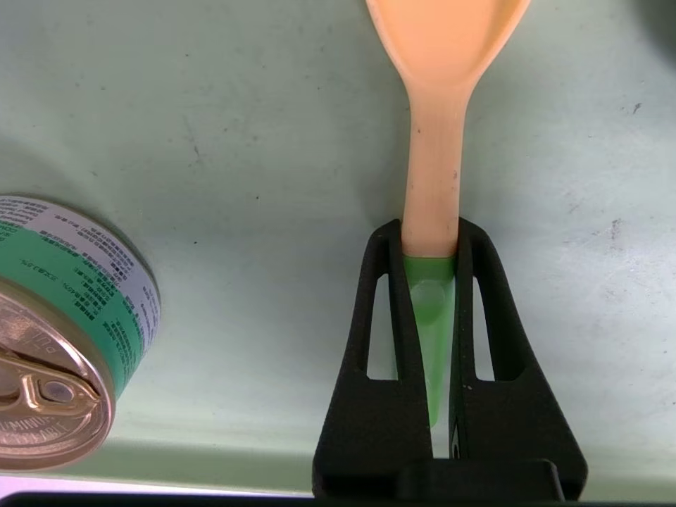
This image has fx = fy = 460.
Looking at this photo, is the spot at pixel (515, 162) or the spot at pixel (361, 392) farther from where the picture was taken?
A: the spot at pixel (361, 392)
B: the spot at pixel (515, 162)
B
Depth reading at the spot at pixel (171, 186)?
A: 22.9 cm
B: 5.9 cm
C: 45.4 cm
D: 11.6 cm
D
What distance is the spot at pixel (460, 243) from the camera at?
A: 6.5 cm
B: 10.1 cm
B
The spot at pixel (343, 238) is how far from the camera?
A: 7.5 cm
B: 4.7 cm
C: 11.9 cm
C
Report the depth value at the pasta spoon near (432, 163).
A: 6.2 cm
B: 14.8 cm
C: 4.0 cm
D: 9.6 cm
D
From the viewpoint of this shot, is the spot at pixel (449, 255) under 4.9 cm away?
A: Yes
B: No
B
Are the camera and the spot at pixel (41, 329) separated by more than 7.1 cm?
A: Yes
B: No
A
What distance is there between the pasta spoon near (432, 163) and the spot at pixel (361, 392)?
A: 3.3 cm
B: 5.0 cm
B
